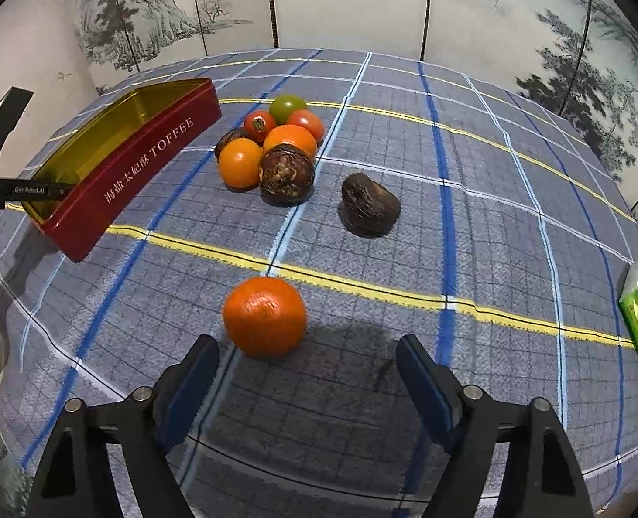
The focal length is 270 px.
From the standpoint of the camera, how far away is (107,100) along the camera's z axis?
1.423ft

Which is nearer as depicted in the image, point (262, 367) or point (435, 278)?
point (262, 367)

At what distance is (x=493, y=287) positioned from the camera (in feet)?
0.477

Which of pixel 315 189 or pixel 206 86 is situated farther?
pixel 206 86

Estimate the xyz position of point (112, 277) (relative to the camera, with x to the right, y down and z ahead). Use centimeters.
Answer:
(-14.9, 1.2, 15.2)

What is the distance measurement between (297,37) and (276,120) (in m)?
0.780

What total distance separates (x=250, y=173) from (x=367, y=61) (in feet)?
1.326

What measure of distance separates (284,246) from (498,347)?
14.4cm

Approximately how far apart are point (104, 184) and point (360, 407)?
24.1 cm

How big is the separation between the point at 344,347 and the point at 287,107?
0.205 meters

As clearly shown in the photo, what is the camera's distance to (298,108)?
218mm

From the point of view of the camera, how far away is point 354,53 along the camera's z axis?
1.422 ft

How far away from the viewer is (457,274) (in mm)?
150

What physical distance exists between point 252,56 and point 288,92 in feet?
0.939

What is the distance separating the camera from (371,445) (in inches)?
3.99

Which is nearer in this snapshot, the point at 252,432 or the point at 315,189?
the point at 252,432

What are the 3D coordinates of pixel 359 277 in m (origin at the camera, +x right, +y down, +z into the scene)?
(0.023, 0.011, 0.152)

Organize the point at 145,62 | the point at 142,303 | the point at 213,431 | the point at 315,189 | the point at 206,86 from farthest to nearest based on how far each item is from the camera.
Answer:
the point at 145,62 → the point at 206,86 → the point at 315,189 → the point at 142,303 → the point at 213,431

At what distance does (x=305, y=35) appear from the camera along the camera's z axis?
670mm

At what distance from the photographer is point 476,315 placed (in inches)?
5.34

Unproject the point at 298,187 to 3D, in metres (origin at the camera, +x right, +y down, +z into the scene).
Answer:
(-0.013, -0.047, 0.170)

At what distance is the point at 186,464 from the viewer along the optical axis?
93 millimetres

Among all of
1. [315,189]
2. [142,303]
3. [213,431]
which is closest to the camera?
[213,431]
